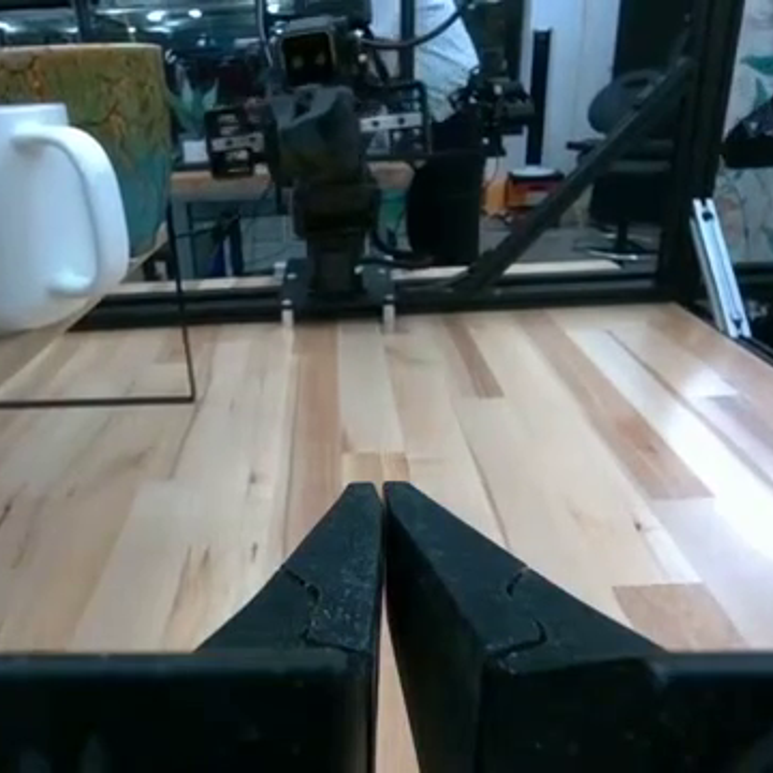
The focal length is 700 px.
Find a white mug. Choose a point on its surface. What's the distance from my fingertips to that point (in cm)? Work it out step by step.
Where the fingertips would meet: pixel (378, 513), depth ~ 11.0 cm
White mug: pixel (33, 162), depth ~ 27.0 cm
Ahead = object depth - fingertip depth = 27.0 - 11.0 = 16.0 cm
Right of the fingertips ~ -12.0 cm
Down from the fingertips ~ -10.9 cm
Straight-line distance = sqrt(ahead**2 + right**2 + down**2) = sqrt(16.0**2 + (-12.0)**2 + (-10.9)**2) = 22.8 cm
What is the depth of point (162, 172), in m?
0.41
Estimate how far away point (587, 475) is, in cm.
44.2
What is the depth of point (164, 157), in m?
0.40
